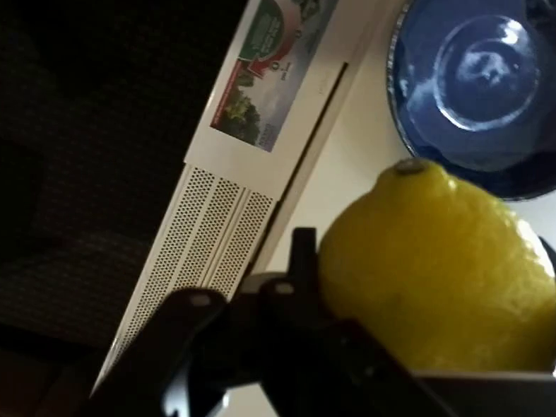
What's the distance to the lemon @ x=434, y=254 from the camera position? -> 12.0 cm, roughly.
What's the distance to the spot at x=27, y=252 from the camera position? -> 134.5 cm, roughly.
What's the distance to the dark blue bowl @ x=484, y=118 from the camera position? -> 43.7 cm, roughly.
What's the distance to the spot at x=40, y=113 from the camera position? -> 122.1 cm, roughly.
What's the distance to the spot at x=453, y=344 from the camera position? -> 11.5 cm, roughly.
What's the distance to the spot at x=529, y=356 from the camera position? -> 11.7 cm, roughly.
